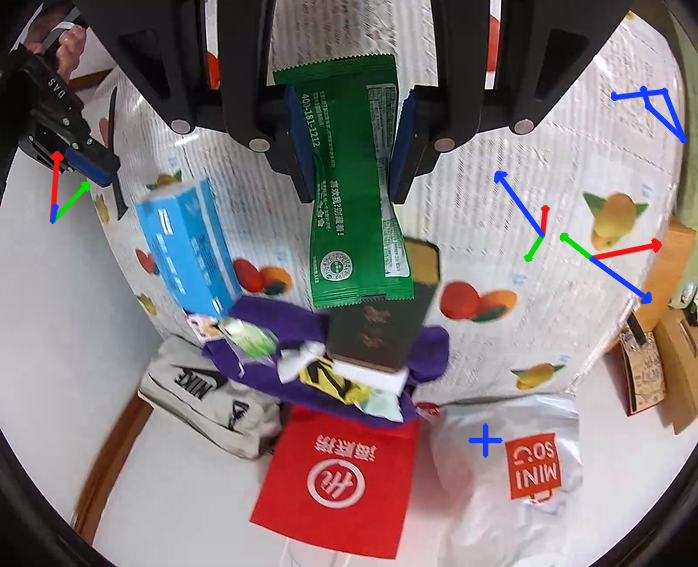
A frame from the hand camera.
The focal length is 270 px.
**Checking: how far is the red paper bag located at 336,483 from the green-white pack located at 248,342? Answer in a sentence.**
The distance of the red paper bag located at 336,483 from the green-white pack located at 248,342 is about 0.256 m.

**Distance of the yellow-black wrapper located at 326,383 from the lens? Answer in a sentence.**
Along the camera's viewing axis, the yellow-black wrapper located at 326,383 is 0.344 m out.

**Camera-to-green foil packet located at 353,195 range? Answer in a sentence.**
In camera coordinates, the green foil packet located at 353,195 has a depth of 0.122 m.

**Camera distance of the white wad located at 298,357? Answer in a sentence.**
The picture puts the white wad located at 298,357 at a depth of 0.319 m.

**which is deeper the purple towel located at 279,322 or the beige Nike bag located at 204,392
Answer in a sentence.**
Of the pair the purple towel located at 279,322 and the beige Nike bag located at 204,392, the one farther out is the beige Nike bag.

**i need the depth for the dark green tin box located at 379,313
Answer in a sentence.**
The dark green tin box located at 379,313 appears at a camera distance of 0.205 m.

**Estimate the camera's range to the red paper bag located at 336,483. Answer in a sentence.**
The z-distance from the camera to the red paper bag located at 336,483 is 0.303 m.

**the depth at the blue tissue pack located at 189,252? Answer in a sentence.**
In this image, the depth of the blue tissue pack located at 189,252 is roughly 0.235 m.

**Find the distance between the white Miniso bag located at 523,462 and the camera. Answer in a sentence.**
The white Miniso bag located at 523,462 appears at a camera distance of 0.216 m.

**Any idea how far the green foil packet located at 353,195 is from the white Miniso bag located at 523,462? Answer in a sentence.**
Taking depth into account, the green foil packet located at 353,195 and the white Miniso bag located at 523,462 are 0.369 m apart.

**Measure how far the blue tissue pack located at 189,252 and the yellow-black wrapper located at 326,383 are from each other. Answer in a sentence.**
Measured point to point, the blue tissue pack located at 189,252 and the yellow-black wrapper located at 326,383 are 0.244 m apart.

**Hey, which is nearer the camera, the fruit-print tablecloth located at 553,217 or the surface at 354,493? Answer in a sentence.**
In the comparison between the fruit-print tablecloth located at 553,217 and the surface at 354,493, the closer to the camera is the fruit-print tablecloth located at 553,217.

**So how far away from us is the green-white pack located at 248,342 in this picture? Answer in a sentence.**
Measured from the camera, the green-white pack located at 248,342 is 0.337 m away.

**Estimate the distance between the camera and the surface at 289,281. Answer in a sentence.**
The range from the camera to the surface at 289,281 is 0.299 m.

